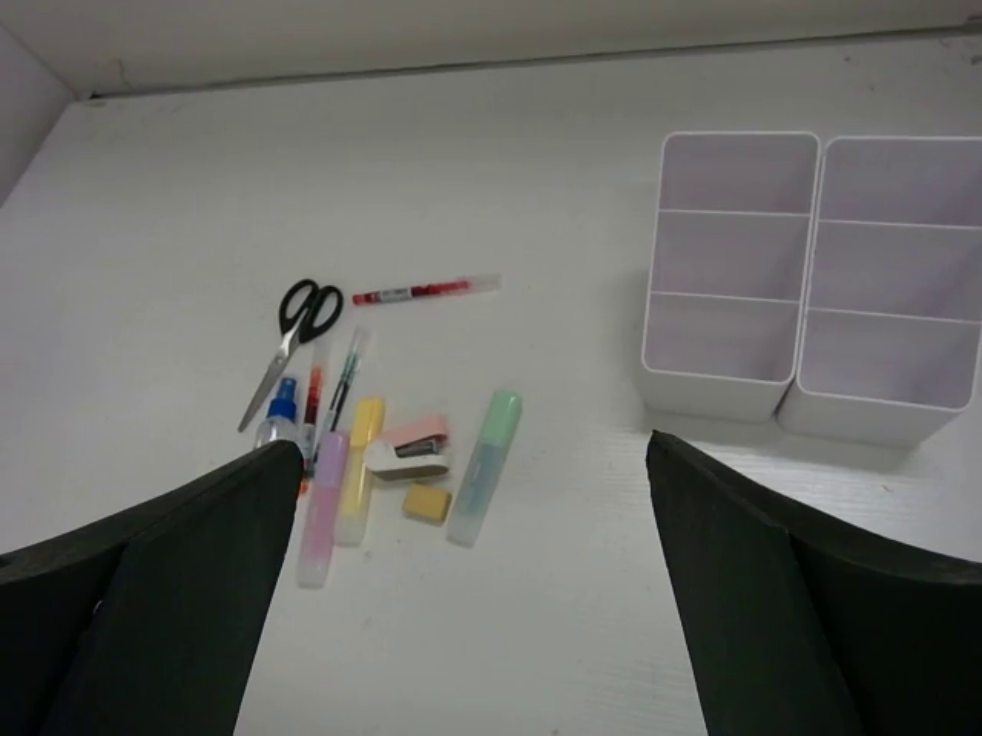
Is the blue cap less than 70 centimeters from where the fingers end? Write 1 for yes and 0 for no.
1
How far from the tips of my gripper is the container at column 738, row 190 (cm)?
35.4 centimeters
